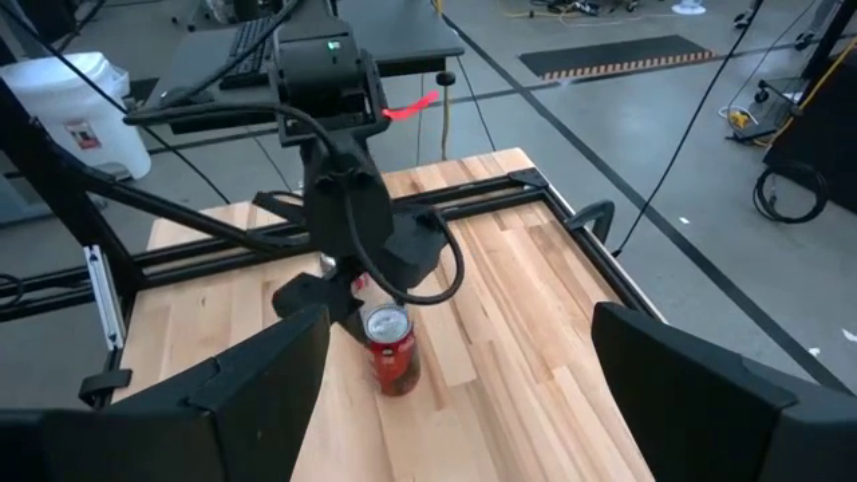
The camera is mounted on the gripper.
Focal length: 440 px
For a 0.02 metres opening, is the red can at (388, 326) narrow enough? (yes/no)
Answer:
No.
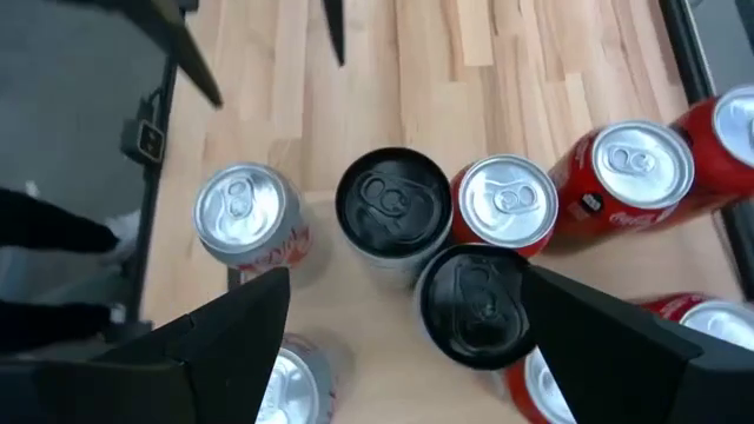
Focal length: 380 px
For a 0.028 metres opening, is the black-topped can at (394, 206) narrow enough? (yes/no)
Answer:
No.
